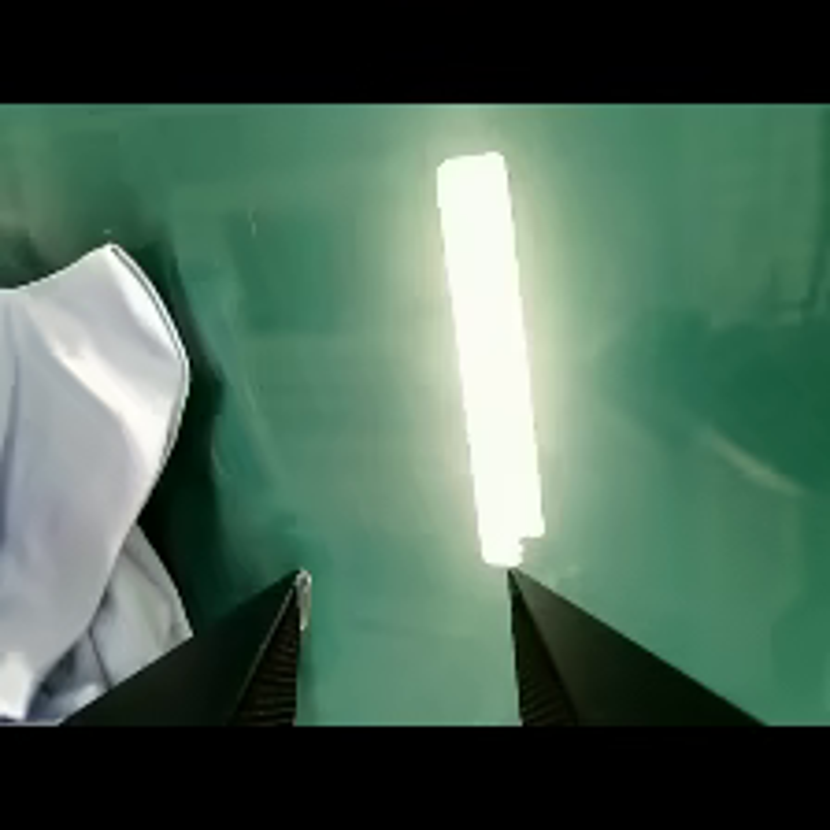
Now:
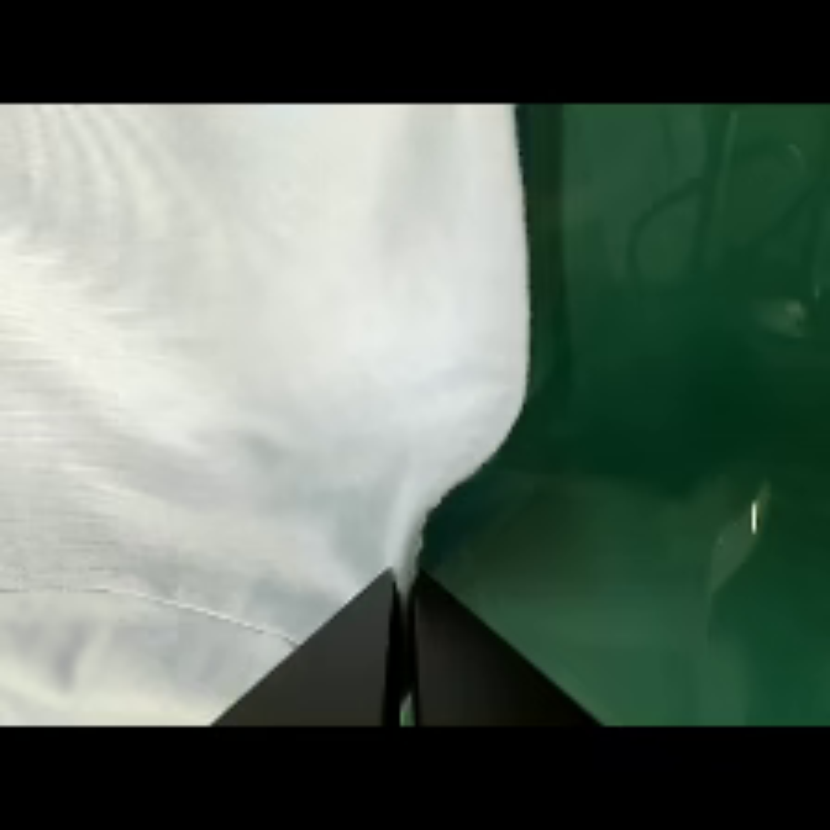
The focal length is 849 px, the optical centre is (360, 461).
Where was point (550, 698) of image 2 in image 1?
on the gripper
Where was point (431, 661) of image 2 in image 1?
on the gripper
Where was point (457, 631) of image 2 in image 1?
on the gripper
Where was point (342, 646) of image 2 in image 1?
on the gripper
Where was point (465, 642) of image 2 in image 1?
on the gripper
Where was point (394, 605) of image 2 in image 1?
on the gripper
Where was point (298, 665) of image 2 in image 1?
on the gripper
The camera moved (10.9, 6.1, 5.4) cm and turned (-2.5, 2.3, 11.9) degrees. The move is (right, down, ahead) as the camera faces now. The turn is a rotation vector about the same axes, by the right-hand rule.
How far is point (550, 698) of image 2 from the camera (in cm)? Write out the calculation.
In image 1: it moves with the camera, so can't triangulate
Depth by eye ≈ 11.0 cm
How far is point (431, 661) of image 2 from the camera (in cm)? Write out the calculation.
In image 1: it moves with the camera, so can't triangulate
Depth by eye ≈ 12.5 cm
